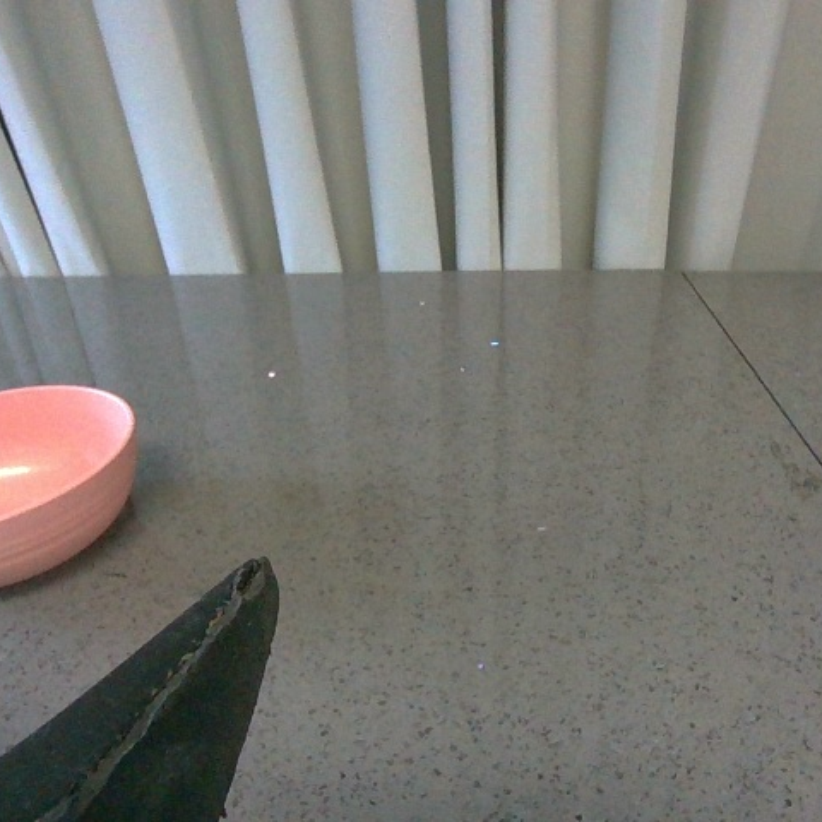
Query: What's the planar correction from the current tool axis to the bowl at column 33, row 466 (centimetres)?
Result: Move 25.9 cm to the left and 14.4 cm down.
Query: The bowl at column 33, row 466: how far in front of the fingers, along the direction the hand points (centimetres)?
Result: That'd be 24.0 cm.
